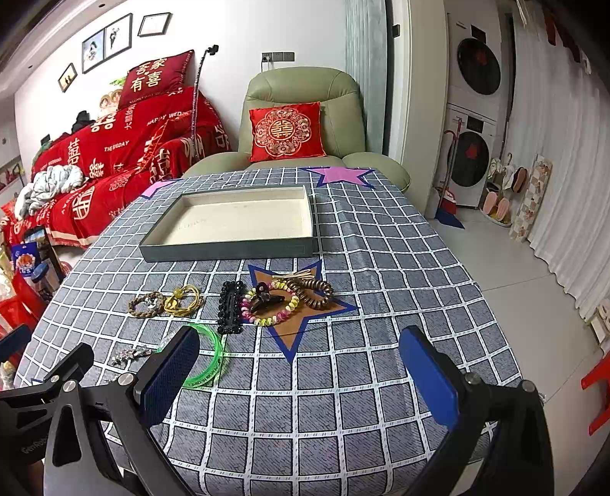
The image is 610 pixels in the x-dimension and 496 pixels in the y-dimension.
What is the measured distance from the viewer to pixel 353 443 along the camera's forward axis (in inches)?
5.86

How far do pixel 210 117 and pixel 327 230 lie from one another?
163.1 centimetres

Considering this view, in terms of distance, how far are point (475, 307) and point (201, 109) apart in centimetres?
189.8

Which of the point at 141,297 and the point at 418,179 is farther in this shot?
the point at 418,179

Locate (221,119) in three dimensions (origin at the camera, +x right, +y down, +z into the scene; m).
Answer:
(-0.668, -1.061, 1.650)

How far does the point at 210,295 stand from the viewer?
0.29 m

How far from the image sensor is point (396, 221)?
452 mm

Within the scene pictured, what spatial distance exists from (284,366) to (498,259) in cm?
173.4

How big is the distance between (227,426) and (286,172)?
25.18 inches

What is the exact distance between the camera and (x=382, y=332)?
0.803 feet

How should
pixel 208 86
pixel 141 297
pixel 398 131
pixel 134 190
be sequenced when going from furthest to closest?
pixel 208 86 > pixel 398 131 > pixel 134 190 > pixel 141 297

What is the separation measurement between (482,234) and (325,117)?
1466mm

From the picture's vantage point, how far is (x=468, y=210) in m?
1.81

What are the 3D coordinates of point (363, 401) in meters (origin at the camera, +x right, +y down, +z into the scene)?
(0.056, 0.142, 0.182)

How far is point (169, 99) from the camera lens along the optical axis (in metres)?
1.30

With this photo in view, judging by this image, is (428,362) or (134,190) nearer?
(428,362)

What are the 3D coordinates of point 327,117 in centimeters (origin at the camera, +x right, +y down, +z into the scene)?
(13.5, -77.2, 124.2)

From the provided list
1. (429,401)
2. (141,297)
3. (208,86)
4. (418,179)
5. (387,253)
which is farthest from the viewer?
(208,86)

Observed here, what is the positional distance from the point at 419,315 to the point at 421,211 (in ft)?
4.76

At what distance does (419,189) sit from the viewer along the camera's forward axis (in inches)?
54.83

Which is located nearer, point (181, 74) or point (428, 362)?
point (428, 362)

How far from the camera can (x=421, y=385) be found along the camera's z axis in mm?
77

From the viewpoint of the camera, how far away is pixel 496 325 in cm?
22.9
